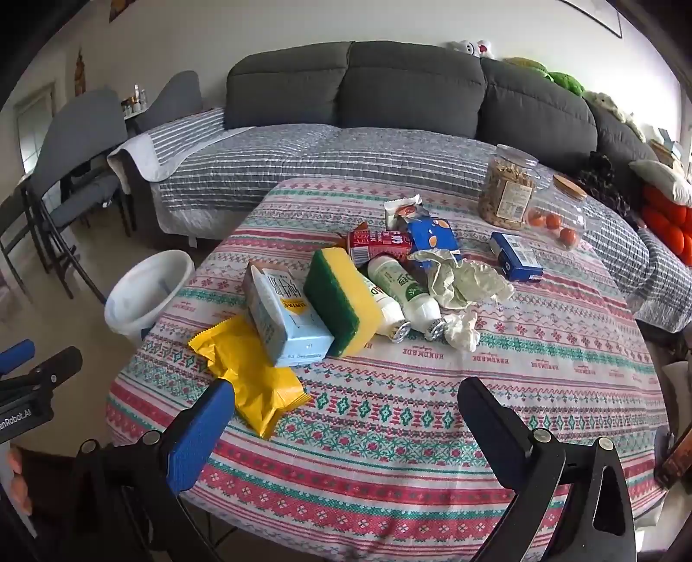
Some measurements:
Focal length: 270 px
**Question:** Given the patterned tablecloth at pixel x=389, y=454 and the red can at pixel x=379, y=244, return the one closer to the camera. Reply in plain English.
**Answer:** Of the patterned tablecloth at pixel x=389, y=454 and the red can at pixel x=379, y=244, the lower depth value goes to the patterned tablecloth.

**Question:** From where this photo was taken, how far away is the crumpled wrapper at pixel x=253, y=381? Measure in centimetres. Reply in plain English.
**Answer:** Along the camera's viewing axis, the crumpled wrapper at pixel x=253, y=381 is 21.1 centimetres out.

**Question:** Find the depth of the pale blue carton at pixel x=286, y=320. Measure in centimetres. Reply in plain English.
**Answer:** In this image, the depth of the pale blue carton at pixel x=286, y=320 is roughly 21.4 centimetres.

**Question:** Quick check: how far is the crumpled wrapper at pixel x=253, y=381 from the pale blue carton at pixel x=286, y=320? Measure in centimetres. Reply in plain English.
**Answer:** Taking depth into account, the crumpled wrapper at pixel x=253, y=381 and the pale blue carton at pixel x=286, y=320 are 6.0 centimetres apart.

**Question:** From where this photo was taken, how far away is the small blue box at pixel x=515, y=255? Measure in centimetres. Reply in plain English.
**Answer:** The distance between the lens and the small blue box at pixel x=515, y=255 is 32.2 centimetres.

